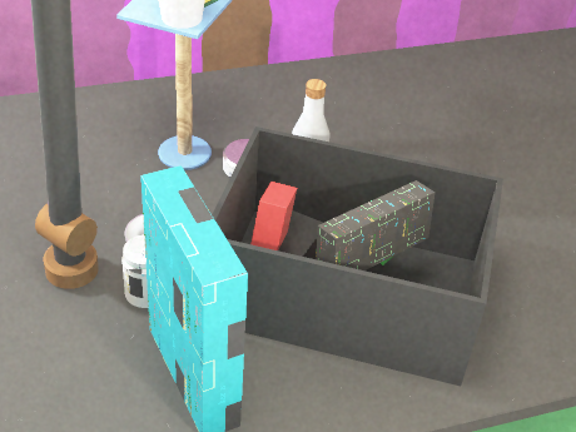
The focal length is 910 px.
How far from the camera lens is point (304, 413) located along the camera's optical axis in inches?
47.86

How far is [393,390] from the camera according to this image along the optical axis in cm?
125.4

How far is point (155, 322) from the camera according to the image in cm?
125.3

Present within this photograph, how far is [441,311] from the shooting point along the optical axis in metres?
1.181

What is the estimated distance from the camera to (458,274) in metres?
1.423

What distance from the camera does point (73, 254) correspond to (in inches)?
51.45

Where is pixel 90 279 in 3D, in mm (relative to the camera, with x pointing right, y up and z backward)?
(-295, -95, -1359)

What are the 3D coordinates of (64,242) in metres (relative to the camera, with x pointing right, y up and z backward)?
(-0.316, -0.037, -1.283)

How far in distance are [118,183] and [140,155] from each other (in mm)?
82

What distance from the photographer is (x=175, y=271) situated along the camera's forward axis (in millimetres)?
1074

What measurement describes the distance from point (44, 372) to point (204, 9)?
58.3cm

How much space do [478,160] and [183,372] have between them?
0.735 metres

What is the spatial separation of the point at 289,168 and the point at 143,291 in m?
0.303

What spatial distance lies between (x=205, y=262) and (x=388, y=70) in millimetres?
954

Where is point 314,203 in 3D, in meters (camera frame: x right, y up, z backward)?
(0.043, 0.020, -1.457)

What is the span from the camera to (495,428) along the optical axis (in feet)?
7.530

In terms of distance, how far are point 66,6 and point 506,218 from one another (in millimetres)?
815

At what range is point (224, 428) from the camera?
1.181 metres
